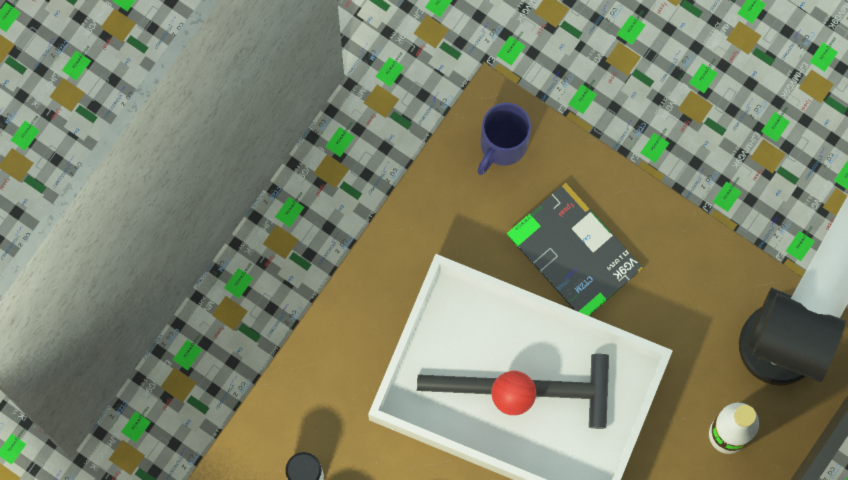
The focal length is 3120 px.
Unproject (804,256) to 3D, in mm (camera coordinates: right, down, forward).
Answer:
(682, 30, 5588)

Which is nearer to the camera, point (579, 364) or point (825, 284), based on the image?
point (825, 284)

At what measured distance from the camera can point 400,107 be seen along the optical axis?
5.633m

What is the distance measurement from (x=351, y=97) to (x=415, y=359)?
104.8cm

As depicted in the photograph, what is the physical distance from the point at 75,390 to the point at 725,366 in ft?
3.686

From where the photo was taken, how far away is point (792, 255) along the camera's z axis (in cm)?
558.8

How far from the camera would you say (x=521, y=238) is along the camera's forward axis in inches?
185.53

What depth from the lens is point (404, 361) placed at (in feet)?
15.387

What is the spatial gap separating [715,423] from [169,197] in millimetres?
927

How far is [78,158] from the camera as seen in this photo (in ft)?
18.417

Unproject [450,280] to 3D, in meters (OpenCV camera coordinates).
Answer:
(0.040, 0.061, 4.712)

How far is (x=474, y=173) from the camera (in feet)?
15.565

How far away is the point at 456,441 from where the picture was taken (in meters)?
4.669

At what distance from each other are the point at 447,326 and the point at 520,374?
15.5 cm

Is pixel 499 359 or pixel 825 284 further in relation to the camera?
pixel 499 359

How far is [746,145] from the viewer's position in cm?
562.3
